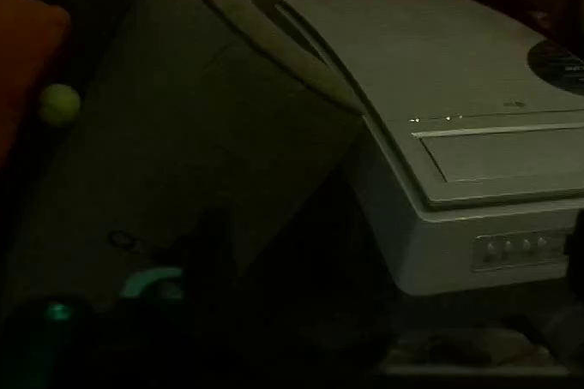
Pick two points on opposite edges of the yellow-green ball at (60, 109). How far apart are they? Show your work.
Real span ≈ 6.1 cm
Edges: (60, 84), (60, 126)
Span in pixels = 126 − 84 = 42 px
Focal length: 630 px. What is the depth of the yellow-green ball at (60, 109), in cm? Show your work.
Distance = focal length × real span / span in pixels = 630 × 6.1 / 42 = 91.5 cm
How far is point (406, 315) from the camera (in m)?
0.88
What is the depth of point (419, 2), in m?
1.28
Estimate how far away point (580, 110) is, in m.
0.94
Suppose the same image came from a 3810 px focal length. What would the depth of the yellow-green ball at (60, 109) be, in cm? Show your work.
Distance = focal length × real span / span in pixels = 3810 × 6.1 / 42 = 553.4 cm
